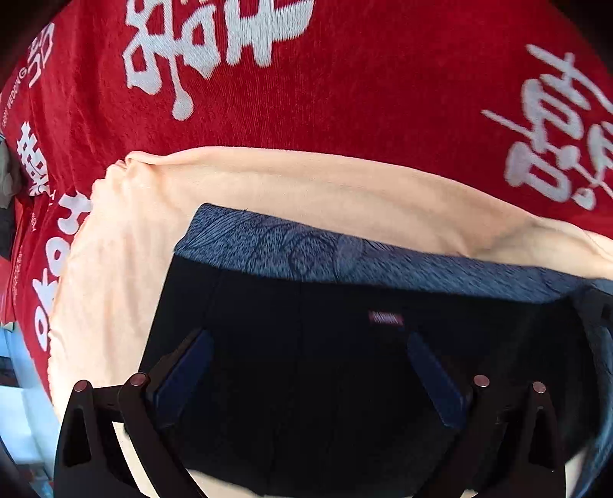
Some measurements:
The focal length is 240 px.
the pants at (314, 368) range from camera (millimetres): 115
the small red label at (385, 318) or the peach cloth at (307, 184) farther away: peach cloth
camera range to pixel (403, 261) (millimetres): 136
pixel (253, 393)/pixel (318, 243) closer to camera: pixel (253, 393)
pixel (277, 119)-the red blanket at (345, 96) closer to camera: red blanket at (345, 96)
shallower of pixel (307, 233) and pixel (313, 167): pixel (307, 233)
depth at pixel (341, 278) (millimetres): 136
